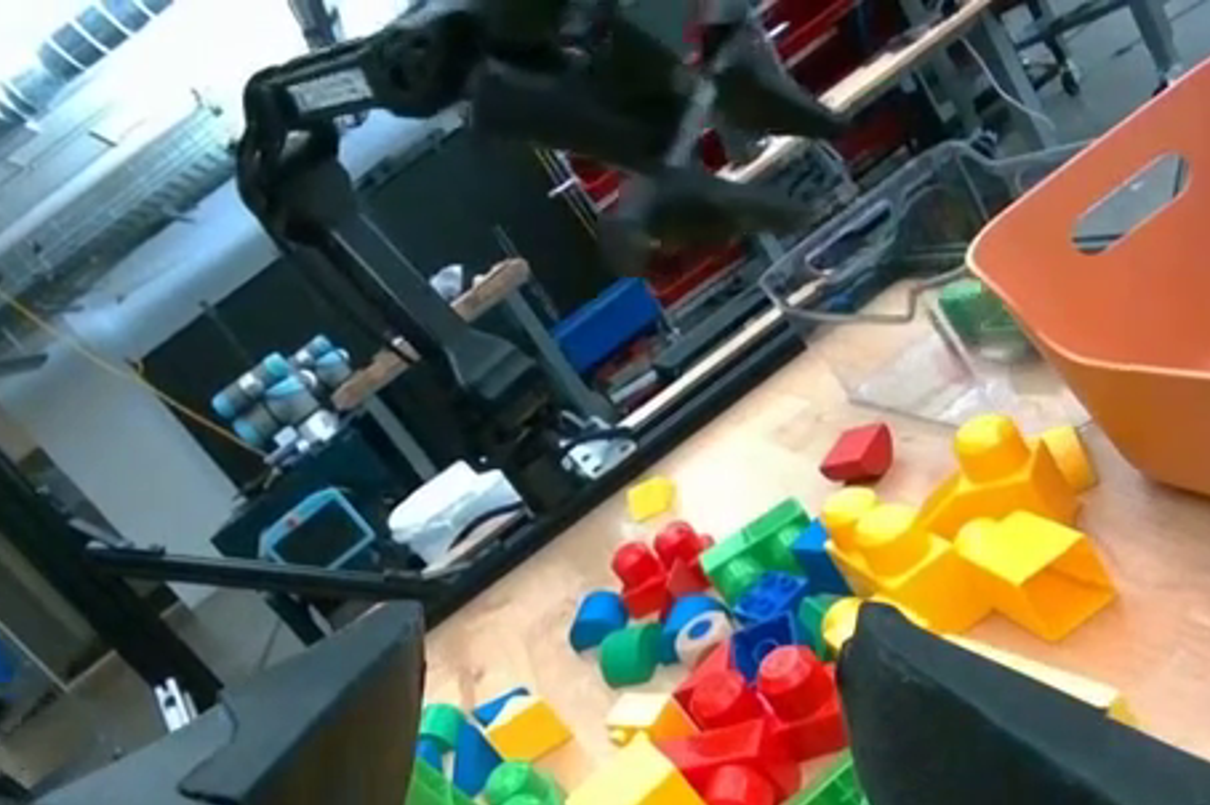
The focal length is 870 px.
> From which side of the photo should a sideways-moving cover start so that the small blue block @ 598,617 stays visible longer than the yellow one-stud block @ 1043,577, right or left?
Right.
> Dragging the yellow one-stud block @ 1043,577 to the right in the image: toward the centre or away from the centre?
Away from the centre.
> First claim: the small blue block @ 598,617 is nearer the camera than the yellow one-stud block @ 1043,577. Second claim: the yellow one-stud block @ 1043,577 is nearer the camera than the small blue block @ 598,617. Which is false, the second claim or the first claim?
The first claim.
